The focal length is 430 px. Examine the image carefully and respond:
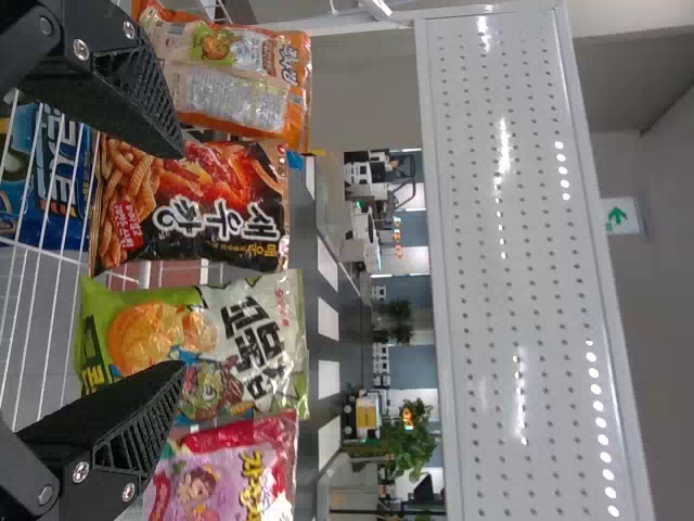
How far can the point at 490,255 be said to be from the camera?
467mm

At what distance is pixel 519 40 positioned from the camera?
52.4cm

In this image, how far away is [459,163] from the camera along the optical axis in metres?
0.50

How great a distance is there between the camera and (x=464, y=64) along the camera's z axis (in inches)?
20.64

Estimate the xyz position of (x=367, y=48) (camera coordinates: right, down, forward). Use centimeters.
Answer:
(6.7, -92.1, 186.4)

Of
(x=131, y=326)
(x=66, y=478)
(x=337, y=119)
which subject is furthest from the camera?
(x=337, y=119)

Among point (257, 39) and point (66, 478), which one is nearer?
point (66, 478)

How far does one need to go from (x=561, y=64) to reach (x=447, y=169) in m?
0.20

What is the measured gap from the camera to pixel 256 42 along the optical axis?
52.1 centimetres

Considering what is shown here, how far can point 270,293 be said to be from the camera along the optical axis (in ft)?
1.54

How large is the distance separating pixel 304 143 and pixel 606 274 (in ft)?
1.24

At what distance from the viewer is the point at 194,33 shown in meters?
0.49

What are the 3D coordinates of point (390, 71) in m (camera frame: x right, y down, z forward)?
(0.179, -0.860, 1.957)

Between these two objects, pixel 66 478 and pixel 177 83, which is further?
pixel 177 83

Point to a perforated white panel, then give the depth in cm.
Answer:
[521, 261], 46.2 cm

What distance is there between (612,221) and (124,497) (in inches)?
113.93

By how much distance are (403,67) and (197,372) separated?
1.85m

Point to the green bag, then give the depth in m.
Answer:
(195, 338), 0.414 m

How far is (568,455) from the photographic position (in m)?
0.41
